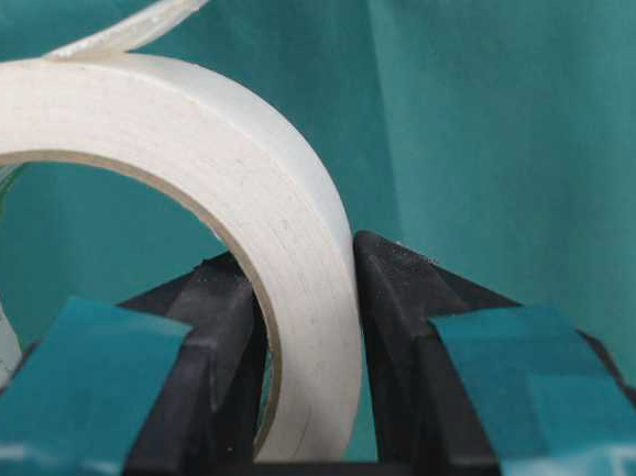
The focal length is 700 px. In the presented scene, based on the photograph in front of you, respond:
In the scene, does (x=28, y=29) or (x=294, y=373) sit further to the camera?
(x=28, y=29)

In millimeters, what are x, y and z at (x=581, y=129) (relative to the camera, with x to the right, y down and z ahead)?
(120, -50, 322)

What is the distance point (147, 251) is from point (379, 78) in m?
0.13

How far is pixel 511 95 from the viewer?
0.32 m

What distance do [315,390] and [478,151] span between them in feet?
0.71

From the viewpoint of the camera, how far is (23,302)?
12.64 inches

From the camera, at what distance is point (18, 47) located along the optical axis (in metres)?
0.32

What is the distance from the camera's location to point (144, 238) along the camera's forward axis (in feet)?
1.05

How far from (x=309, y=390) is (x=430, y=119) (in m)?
0.21

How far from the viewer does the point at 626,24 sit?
316 millimetres

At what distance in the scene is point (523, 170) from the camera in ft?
1.06

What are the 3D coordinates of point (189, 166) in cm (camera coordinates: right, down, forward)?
(-2.1, -1.2, 11.2)

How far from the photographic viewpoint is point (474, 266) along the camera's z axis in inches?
12.98

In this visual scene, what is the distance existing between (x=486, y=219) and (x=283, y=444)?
0.22m

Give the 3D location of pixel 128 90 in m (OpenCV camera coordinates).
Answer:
(-0.029, -0.023, 0.107)

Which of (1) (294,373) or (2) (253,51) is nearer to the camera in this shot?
(1) (294,373)

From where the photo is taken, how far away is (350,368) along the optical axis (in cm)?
12.7

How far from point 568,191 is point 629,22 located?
0.08 metres

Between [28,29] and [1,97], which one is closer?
[1,97]

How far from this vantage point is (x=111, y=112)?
0.11 metres

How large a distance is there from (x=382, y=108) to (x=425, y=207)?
50 millimetres
